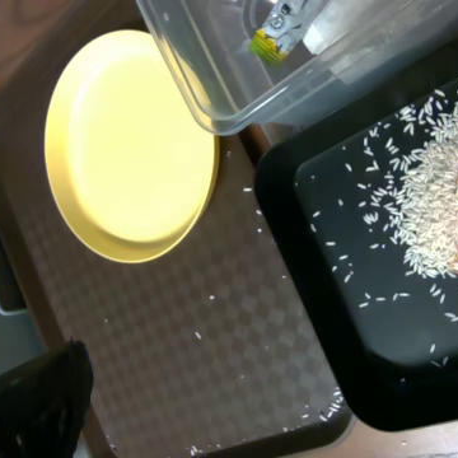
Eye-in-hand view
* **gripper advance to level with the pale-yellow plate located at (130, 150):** 27 cm.
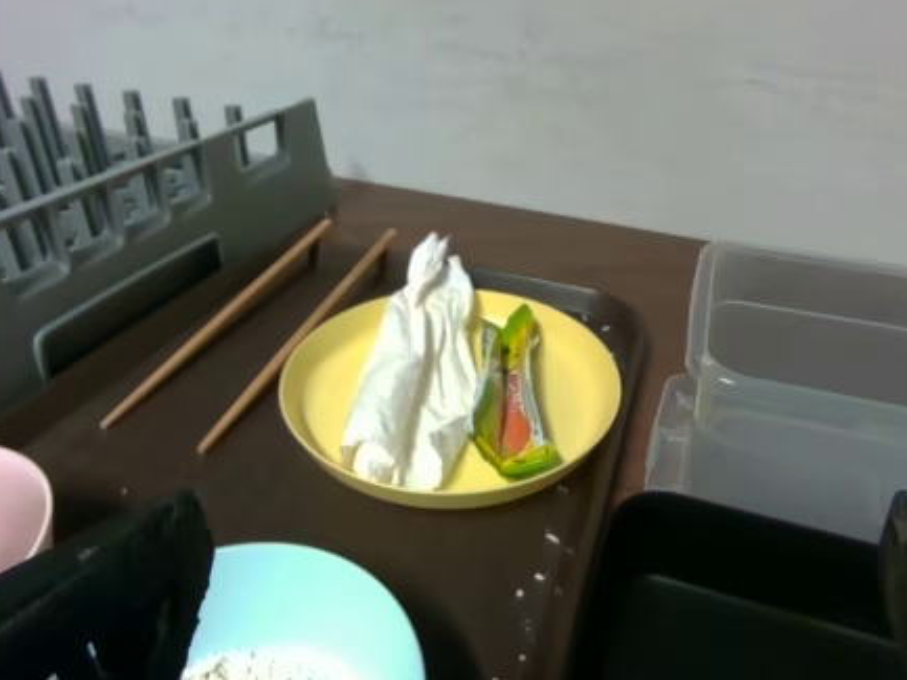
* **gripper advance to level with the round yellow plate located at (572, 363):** 28 cm.
